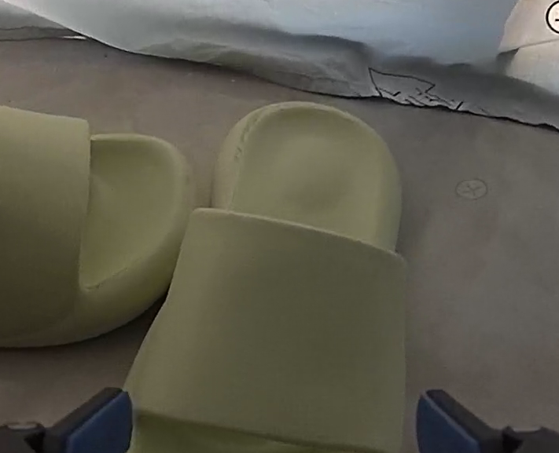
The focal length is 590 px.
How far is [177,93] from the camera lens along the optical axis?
36.9cm

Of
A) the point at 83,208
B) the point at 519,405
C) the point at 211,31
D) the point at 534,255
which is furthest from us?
the point at 211,31

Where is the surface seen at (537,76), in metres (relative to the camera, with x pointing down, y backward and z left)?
(-0.120, -0.419, -0.203)

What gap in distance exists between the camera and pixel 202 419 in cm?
17.7

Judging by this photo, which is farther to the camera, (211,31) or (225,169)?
(211,31)

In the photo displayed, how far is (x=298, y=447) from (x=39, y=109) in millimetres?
262

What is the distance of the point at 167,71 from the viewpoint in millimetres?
382

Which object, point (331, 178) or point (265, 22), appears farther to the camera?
point (265, 22)

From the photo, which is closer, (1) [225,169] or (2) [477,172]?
(1) [225,169]

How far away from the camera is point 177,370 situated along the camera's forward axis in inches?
7.26

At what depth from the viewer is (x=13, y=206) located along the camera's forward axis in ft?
0.69

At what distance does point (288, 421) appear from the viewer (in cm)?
18.0

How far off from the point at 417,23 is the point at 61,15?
24.7 cm

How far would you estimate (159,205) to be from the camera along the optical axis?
10.21 inches

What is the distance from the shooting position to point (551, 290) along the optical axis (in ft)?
1.04

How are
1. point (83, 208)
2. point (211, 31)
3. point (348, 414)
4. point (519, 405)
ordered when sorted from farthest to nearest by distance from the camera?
point (211, 31) > point (519, 405) > point (83, 208) > point (348, 414)

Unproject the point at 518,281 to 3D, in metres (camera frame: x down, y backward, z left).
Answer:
(0.031, -0.316, -0.138)

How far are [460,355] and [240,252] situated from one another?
0.461 ft

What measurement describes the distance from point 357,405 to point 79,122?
173mm

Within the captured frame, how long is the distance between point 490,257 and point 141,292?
0.20 m

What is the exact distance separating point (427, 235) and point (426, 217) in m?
0.01

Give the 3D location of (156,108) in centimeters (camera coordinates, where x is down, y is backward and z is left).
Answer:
(-7.4, -35.5, 7.7)

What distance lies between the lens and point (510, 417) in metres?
0.26
